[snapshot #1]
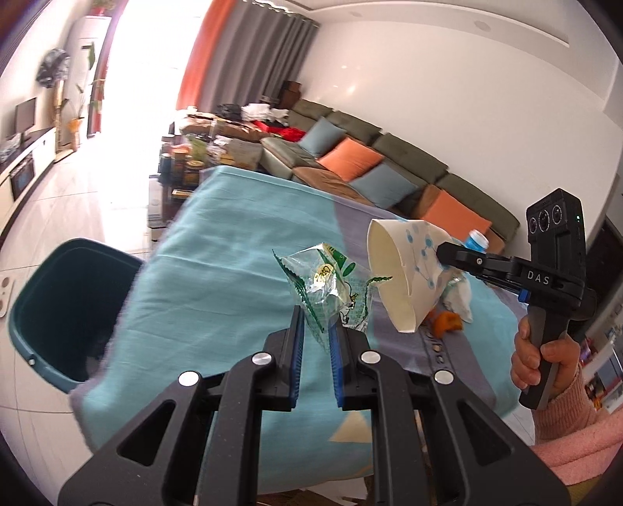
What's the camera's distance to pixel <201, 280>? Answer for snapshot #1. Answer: 193 mm
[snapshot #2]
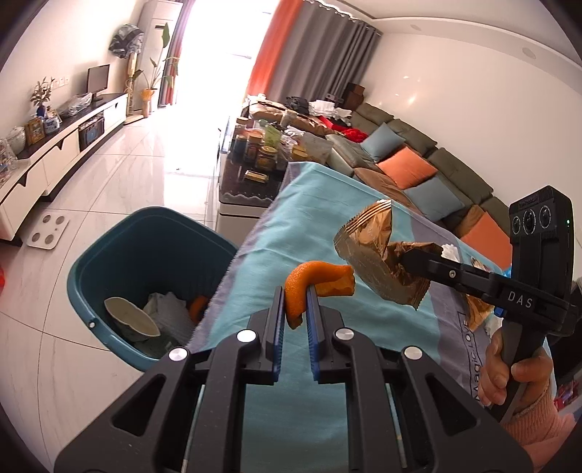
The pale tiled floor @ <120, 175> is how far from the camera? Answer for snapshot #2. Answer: 1168 mm
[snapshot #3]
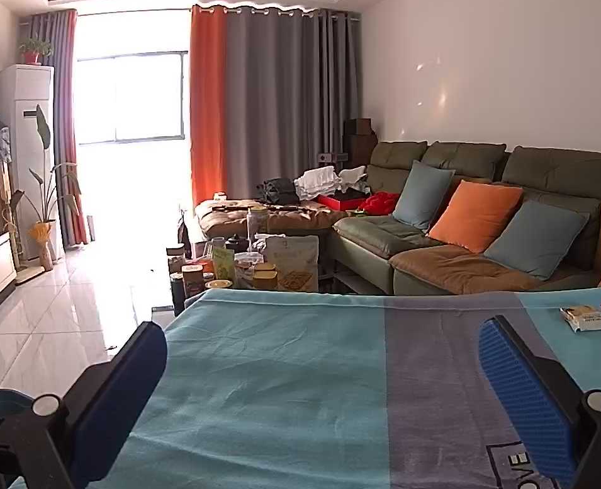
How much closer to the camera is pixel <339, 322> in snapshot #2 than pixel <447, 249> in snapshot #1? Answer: 116 mm
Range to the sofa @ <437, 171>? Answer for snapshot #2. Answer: 1483 mm
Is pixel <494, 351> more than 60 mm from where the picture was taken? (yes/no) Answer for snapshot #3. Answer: Yes
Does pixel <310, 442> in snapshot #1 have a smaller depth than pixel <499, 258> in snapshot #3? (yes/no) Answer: Yes
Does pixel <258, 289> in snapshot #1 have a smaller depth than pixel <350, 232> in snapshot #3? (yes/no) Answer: Yes
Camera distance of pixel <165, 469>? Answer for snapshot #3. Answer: 194 mm
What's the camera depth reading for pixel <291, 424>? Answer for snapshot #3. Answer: 245 mm
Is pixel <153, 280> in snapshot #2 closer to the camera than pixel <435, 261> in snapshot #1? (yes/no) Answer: No
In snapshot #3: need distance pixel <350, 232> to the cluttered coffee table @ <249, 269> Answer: 1047 mm
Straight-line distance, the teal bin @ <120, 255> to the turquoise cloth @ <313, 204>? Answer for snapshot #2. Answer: 263 mm
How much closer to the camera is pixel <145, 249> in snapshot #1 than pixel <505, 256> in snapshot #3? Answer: 385 mm
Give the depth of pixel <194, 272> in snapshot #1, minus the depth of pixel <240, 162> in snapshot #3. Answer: -3211 mm
